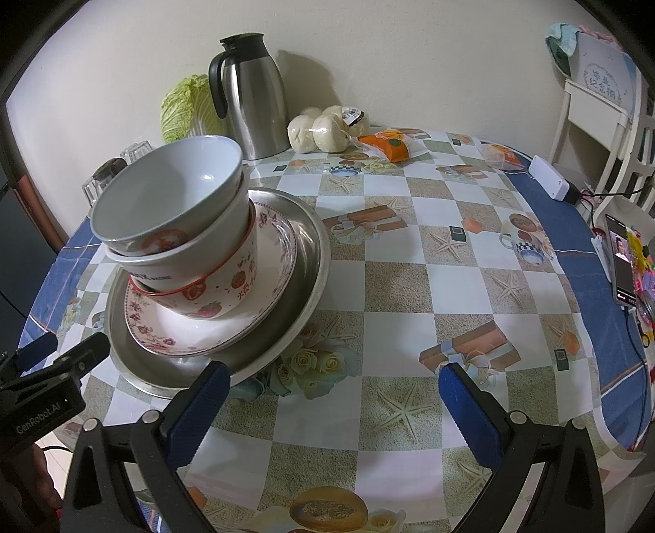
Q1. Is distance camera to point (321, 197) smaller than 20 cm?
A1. No.

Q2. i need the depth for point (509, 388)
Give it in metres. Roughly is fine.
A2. 0.17 m.

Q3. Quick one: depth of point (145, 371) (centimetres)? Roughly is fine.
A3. 16 cm.

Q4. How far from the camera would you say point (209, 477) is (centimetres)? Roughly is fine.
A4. 14 cm.

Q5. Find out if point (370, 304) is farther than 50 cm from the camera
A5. No.

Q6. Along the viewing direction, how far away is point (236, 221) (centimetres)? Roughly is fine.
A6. 15 cm.

